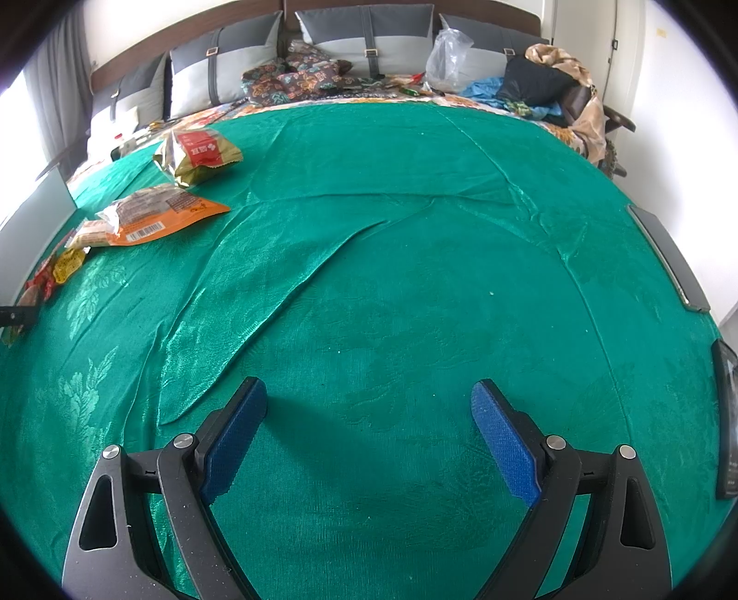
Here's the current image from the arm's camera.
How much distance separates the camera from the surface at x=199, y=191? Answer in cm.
23.9 cm
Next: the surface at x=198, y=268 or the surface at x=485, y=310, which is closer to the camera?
the surface at x=485, y=310
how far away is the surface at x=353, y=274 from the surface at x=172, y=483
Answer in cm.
13.7 cm
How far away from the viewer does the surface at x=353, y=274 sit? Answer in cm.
16.3 cm
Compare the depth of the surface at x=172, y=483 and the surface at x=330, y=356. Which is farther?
the surface at x=330, y=356
